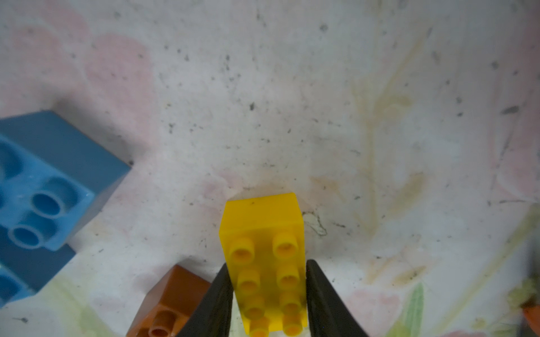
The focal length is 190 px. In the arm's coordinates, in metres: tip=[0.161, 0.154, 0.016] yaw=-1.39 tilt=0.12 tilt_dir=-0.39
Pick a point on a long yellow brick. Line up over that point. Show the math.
Long yellow brick: pixel (263, 219)
Spot straight below the gripper: (268, 273)
Gap right in the picture ≈ -0.003 m
Gap up in the picture ≈ 0.036 m
Picture right, in the arm's axes = (cos(yaw), sin(yaw)) = (cos(-1.39), sin(-1.39)) = (0.180, -0.984)
Picture up, in the arm's axes = (-sin(yaw), cos(yaw)) = (0.984, 0.180)
Move = gap right · picture right + gap up · picture up = -0.003 · (0.180, -0.984) + 0.036 · (0.984, 0.180) = (0.035, 0.009) m
Target = tip + move = (0.161, 0.154) + (0.035, 0.009) = (0.196, 0.163) m
Length of the move = √(0.035² + 0.009²) = 0.036 m
Lined up already (within 0.02 m)? 0.036 ≥ 0.02, so no
